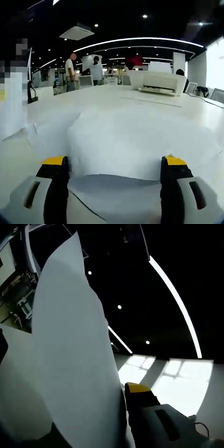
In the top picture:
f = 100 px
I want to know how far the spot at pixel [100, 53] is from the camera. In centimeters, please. Somewhere near 524.8cm.
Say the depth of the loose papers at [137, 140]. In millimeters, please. That's 152mm.
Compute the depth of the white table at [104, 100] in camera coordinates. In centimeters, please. Its depth is about 40.5cm.
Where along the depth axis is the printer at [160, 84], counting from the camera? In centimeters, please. Somewhere near 62.7cm.
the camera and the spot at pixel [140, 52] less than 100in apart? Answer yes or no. No
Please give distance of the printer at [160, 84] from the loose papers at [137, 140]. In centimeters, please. Looks like 61.8cm.
